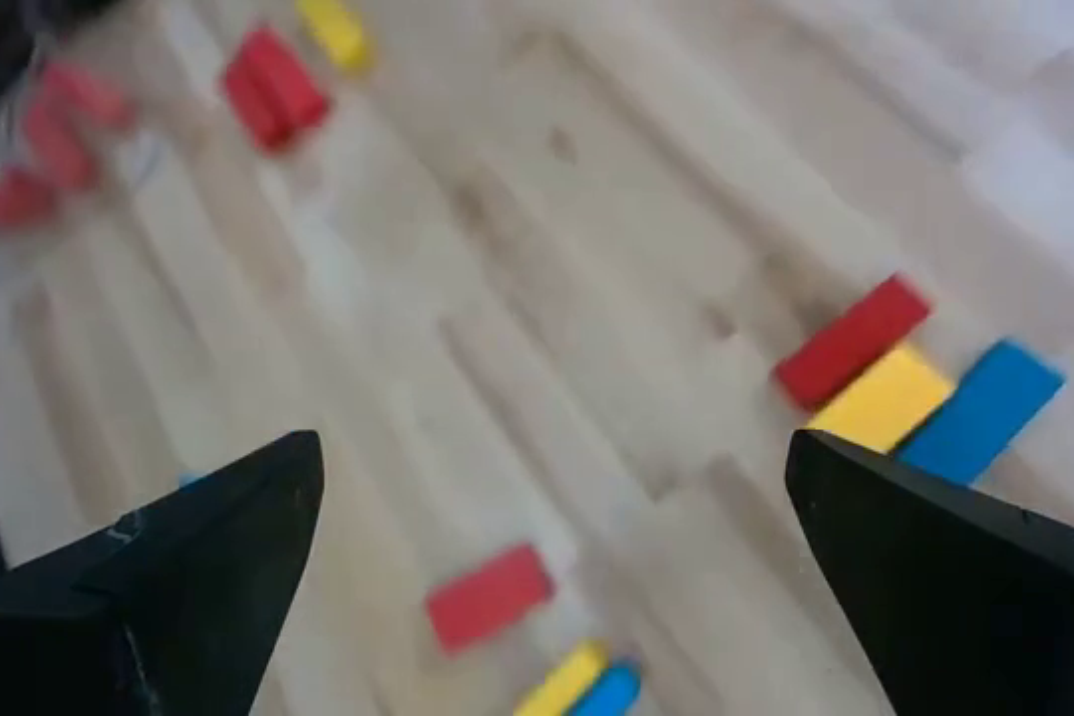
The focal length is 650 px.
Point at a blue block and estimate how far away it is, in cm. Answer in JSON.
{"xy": [1011, 384], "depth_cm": 28.2}
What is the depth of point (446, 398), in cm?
36.7
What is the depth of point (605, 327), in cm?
35.3
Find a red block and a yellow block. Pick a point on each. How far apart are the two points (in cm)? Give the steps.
Red block: pixel (820, 368), depth: about 30.8 cm
Yellow block: pixel (899, 390), depth: about 28.1 cm
Gap in the image plane: about 2.4 cm
Depth gap = 30.8 - 28.1 = 2.7 cm
Distance = sqrt(gap in the image plane^2 + depth gap^2) = sqrt(2.4^2 + 2.7^2) = 3.6 cm
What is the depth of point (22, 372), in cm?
45.5
